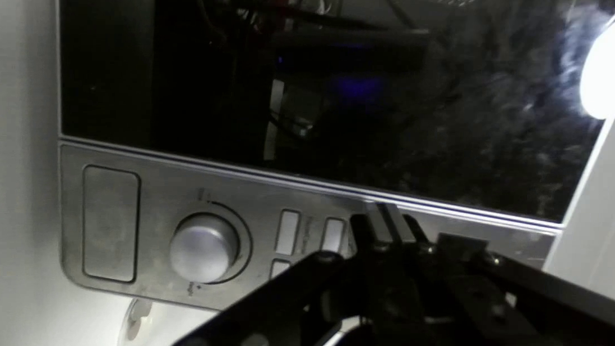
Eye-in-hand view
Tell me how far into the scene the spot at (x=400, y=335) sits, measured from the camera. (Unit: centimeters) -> About 8.4 cm.
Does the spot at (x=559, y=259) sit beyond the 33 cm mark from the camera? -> Yes.
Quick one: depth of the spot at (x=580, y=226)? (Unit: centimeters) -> About 66.4 cm.
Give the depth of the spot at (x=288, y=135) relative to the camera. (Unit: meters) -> About 0.188 m.
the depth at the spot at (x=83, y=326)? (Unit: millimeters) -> About 285 mm.
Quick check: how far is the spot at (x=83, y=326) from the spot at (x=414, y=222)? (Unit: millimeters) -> About 249 mm.
